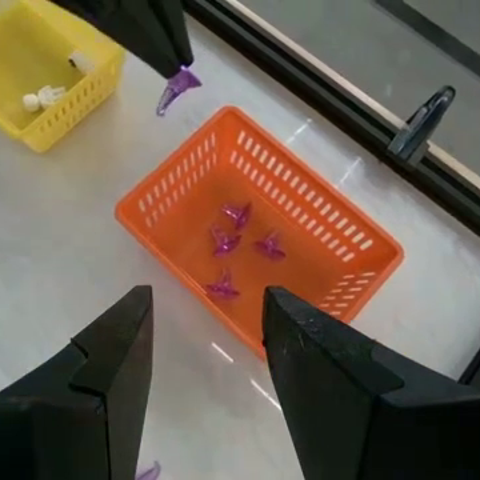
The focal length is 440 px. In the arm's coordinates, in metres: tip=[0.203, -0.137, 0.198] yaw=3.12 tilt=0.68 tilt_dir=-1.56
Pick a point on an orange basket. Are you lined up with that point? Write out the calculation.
Orange basket: at (288, 240)
Going straight down, the gripper lands at: (201, 358)
Gap right in the picture ≈ 0.066 m
Gap up in the picture ≈ 0.084 m
Picture right, in the arm's axes = (cos(yaw), sin(yaw)) = (cos(3.12), sin(3.12)) = (-1.000, 0.022)
Picture up, in the arm's axes = (-sin(yaw), cos(yaw)) = (-0.022, -1.000)
Move = gap right × picture right + gap up × picture up = 0.066 × (-1.000, 0.022) + 0.084 × (-0.022, -1.000) = (-0.068, -0.083) m
Target = tip + move = (0.203, -0.137) + (-0.068, -0.083) = (0.135, -0.220) m
Length of the move = √((-0.068)² + (-0.083)²) = 0.107 m
Lined up (within 0.02 m)? 0.107 ≥ 0.02, so no
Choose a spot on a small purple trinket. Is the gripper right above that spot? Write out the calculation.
Small purple trinket: at (179, 91)
Going straight down, the gripper lands at: (201, 358)
Gap right in the picture ≈ -0.012 m
Gap up in the picture ≈ 0.106 m
Picture right, in the arm's axes = (cos(yaw), sin(yaw)) = (cos(3.12), sin(3.12)) = (-1.000, 0.022)
Picture up, in the arm's axes = (-sin(yaw), cos(yaw)) = (-0.022, -1.000)
Move = gap right × picture right + gap up × picture up = -0.012 × (-1.000, 0.022) + 0.106 × (-0.022, -1.000) = (0.010, -0.106) m
Target = tip + move = (0.203, -0.137) + (0.010, -0.106) = (0.213, -0.243) m
Length of the move = √(0.010² + (-0.106)²) = 0.106 m
Lined up (within 0.02 m)? 0.106 ≥ 0.02, so no
